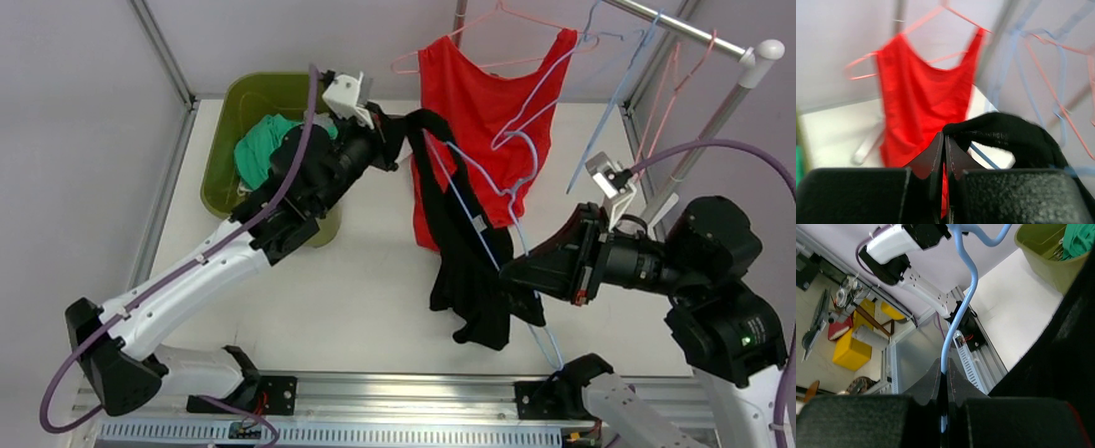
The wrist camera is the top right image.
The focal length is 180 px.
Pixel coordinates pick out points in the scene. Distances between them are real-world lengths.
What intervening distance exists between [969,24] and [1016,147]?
2.174ft

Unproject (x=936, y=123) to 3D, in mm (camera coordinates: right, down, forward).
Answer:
(-32, 28, 567)

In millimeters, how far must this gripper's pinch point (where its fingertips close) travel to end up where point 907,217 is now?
110

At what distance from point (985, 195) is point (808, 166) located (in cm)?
38.1

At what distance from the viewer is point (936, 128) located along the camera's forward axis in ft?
1.879

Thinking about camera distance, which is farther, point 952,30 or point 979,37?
point 952,30

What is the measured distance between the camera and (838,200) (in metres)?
0.031

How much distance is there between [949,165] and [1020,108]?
2.603 feet

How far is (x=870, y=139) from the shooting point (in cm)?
54.3

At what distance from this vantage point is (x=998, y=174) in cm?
3.3

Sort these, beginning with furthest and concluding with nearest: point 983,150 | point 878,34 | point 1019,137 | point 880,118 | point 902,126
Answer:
point 983,150
point 880,118
point 878,34
point 902,126
point 1019,137

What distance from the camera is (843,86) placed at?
0.591 m

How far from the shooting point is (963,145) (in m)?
0.143

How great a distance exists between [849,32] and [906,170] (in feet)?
1.844

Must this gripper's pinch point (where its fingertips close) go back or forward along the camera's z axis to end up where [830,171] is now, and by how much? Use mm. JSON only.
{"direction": "back", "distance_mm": 115}

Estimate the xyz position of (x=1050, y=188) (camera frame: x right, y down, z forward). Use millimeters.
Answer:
(18, 13, 32)

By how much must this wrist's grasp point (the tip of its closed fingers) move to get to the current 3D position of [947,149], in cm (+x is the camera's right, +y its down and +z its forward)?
(0.2, 0.3, -4.4)

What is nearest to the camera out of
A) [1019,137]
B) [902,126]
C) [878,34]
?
[1019,137]

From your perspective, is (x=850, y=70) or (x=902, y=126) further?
(x=850, y=70)

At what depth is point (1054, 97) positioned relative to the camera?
2.151 feet

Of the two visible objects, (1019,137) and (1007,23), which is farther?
(1007,23)

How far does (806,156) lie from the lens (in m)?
0.323

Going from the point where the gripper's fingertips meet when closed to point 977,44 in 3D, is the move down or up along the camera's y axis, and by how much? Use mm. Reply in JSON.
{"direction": "up", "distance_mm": 200}

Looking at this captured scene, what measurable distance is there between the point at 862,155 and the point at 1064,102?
0.689 metres

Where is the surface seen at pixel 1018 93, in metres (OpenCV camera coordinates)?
(0.313, -0.095, 0.794)

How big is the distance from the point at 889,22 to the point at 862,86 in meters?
0.236

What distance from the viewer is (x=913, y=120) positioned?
0.453 m
